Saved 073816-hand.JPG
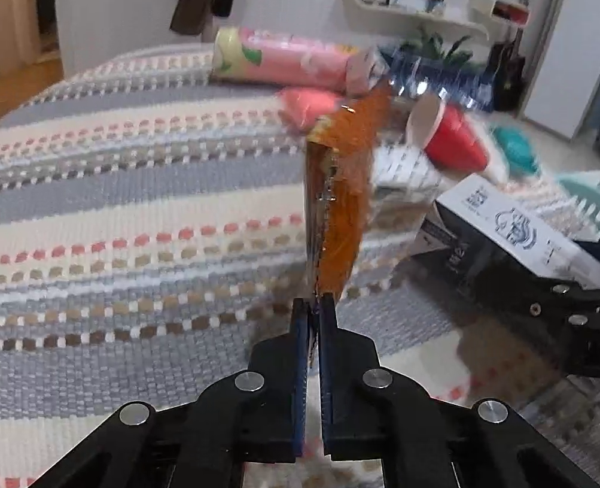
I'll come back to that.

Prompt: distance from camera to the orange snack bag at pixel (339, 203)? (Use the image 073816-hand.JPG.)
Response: That's 12.2 cm.

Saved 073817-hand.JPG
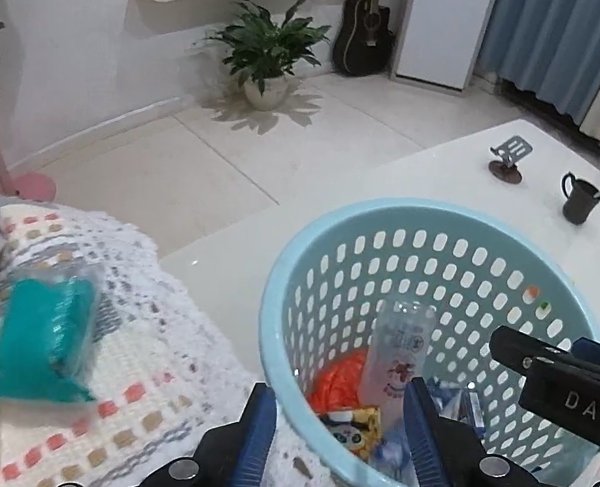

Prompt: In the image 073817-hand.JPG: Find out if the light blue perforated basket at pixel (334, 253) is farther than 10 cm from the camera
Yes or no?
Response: Yes.

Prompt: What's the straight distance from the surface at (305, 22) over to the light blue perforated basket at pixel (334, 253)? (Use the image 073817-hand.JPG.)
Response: My estimate is 160.9 cm.

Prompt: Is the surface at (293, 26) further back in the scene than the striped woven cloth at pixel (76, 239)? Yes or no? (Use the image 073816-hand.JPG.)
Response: Yes.

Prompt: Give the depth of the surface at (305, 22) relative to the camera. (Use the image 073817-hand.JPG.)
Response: 160.0 cm.

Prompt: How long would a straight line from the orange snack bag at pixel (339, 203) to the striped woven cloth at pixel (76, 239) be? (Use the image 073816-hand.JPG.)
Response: That's roughly 16.0 cm.

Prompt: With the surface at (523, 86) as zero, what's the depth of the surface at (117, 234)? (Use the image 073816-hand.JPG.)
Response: I'd say -197.3 cm.

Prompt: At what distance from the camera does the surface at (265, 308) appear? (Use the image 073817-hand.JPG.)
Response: That's 25.4 cm.

